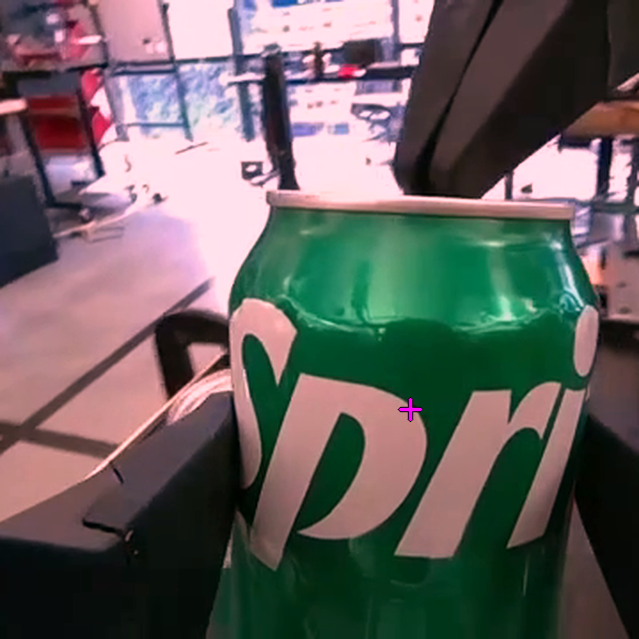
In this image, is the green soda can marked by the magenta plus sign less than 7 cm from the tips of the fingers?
yes
